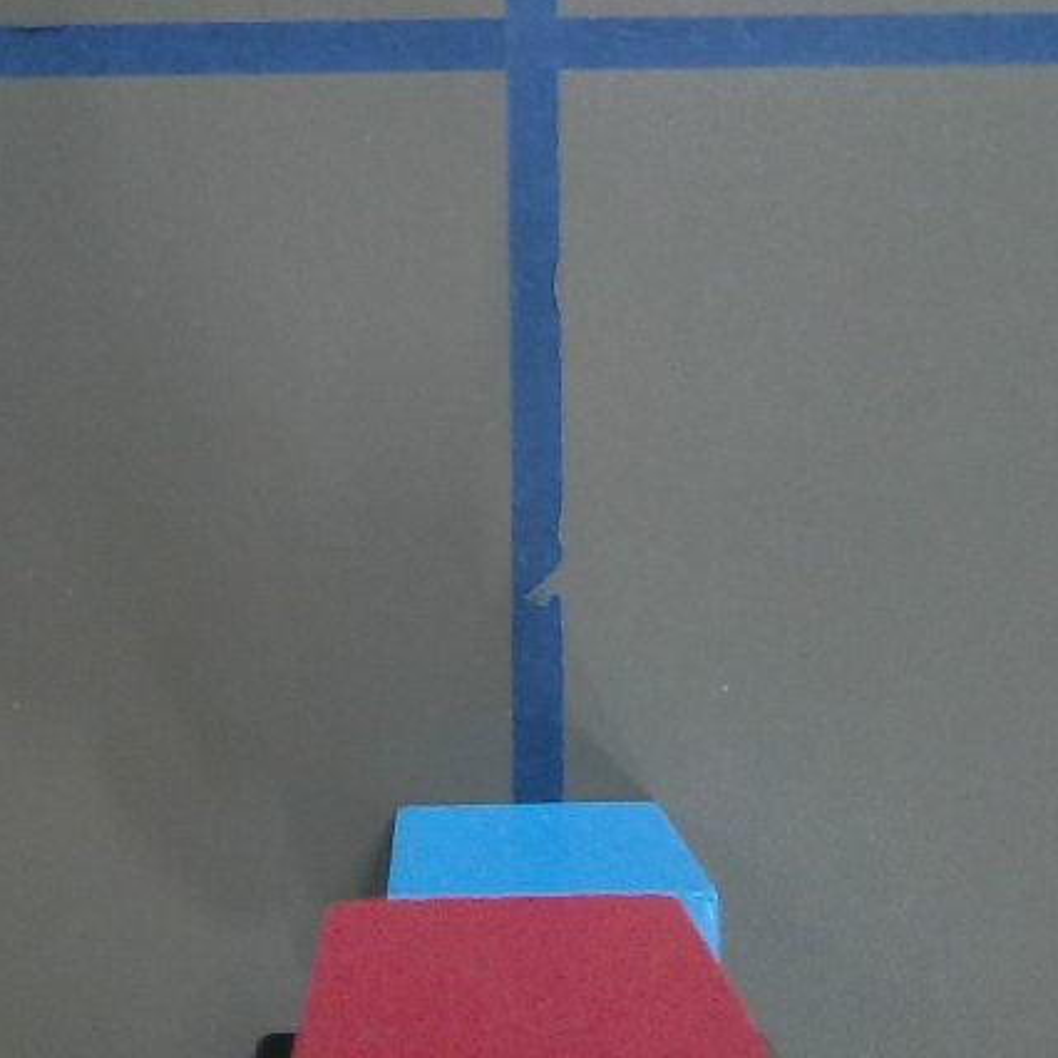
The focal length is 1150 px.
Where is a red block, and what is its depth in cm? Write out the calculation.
Position in the image: (483, 977)
Edges: (314, 976), (723, 976)
Size in the image = 723 − 314 = 409 px
True size ≈ 4.9 cm
Depth = focal length × true size / size in the image = 1150 × 4.9 / 409 = 13.8 cm
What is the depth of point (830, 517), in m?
0.22
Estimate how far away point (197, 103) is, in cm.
22.2
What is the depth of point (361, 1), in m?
0.22
